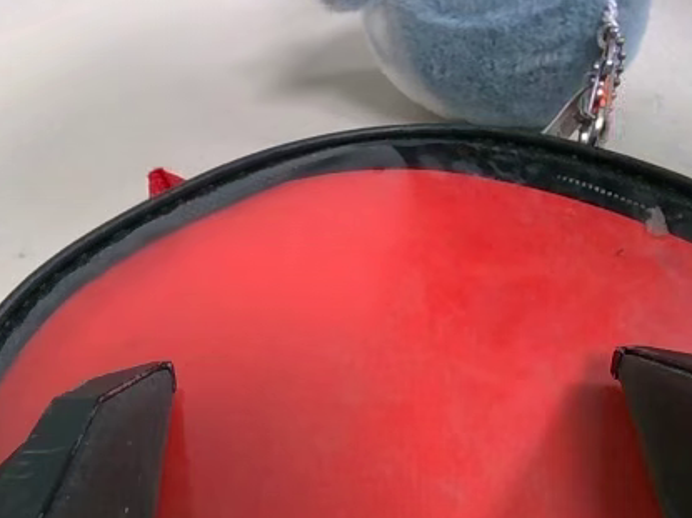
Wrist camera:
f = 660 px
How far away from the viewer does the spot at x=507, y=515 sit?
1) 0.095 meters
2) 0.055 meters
1
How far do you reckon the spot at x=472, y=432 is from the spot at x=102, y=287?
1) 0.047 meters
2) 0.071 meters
2
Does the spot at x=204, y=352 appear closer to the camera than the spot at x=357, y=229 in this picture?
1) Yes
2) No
1
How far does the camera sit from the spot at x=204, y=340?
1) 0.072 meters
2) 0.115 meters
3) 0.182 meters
2
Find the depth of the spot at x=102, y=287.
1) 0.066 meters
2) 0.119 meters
2
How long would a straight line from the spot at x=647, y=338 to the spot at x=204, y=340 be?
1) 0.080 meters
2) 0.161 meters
1
